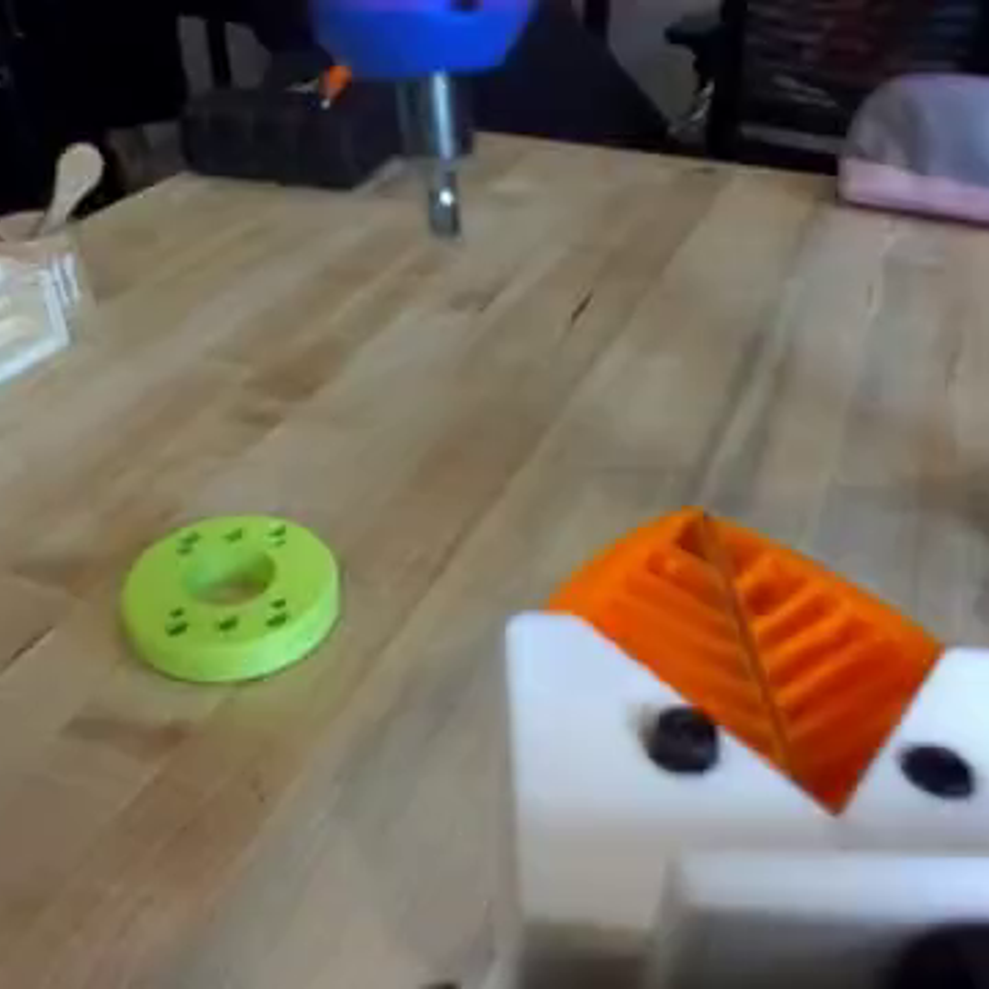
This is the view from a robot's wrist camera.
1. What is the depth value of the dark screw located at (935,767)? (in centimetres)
Roughly 11.1 centimetres.
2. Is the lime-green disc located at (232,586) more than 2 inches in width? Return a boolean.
True
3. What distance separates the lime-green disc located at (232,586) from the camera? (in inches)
It's about 17.0 inches away.
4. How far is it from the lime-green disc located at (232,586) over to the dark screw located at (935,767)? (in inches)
Around 13.9 inches.
